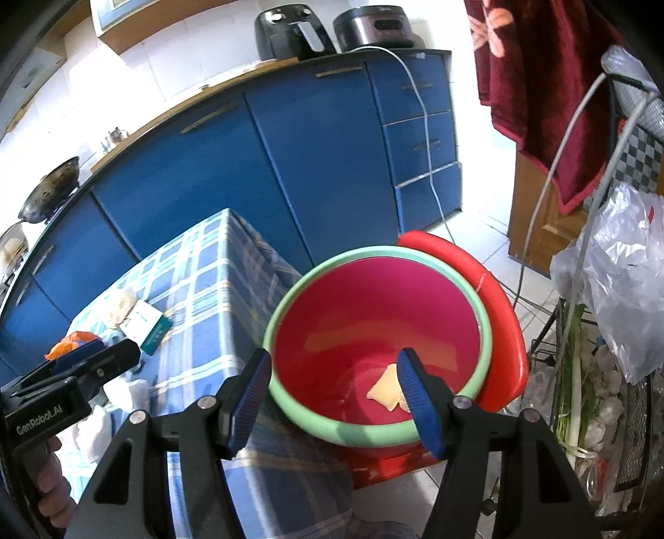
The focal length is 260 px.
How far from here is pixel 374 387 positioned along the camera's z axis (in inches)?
16.66

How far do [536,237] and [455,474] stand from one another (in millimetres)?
947

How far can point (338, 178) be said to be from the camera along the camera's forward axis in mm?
736

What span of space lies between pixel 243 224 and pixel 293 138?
32.6 cm

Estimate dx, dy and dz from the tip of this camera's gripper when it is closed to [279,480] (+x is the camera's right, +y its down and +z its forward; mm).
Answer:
(-40, 103, 13)

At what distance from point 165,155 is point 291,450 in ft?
2.15

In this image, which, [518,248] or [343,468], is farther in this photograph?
[518,248]

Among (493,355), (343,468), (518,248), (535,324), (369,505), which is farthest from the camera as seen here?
(518,248)

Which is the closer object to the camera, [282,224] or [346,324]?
[346,324]

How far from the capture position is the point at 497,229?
95.1 centimetres

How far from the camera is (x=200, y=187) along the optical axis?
555 millimetres

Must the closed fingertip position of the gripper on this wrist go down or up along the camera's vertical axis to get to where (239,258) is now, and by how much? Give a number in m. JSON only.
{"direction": "up", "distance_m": 0.079}

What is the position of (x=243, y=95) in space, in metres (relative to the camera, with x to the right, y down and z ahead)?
(-0.222, -0.479, 0.473)

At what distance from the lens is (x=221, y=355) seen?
0.654 feet

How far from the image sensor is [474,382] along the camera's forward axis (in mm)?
177

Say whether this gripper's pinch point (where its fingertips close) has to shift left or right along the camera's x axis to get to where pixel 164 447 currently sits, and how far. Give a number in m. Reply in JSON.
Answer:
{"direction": "left", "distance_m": 0.057}

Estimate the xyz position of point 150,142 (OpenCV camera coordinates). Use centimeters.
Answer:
(-43.9, -35.0, 41.7)

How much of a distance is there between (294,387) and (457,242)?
939 mm

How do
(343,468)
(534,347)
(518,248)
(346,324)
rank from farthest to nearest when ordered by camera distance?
(518,248), (534,347), (346,324), (343,468)

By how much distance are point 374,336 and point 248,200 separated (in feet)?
1.61

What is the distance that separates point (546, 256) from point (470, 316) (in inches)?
29.15

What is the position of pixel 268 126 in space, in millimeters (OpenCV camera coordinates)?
(-166, -418, 550)

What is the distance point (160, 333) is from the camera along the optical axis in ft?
0.77

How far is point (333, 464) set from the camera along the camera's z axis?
26.3 centimetres

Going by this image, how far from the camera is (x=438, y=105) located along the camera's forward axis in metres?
0.72

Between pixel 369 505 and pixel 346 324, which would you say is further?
pixel 369 505

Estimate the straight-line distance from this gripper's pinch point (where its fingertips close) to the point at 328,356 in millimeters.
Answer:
276
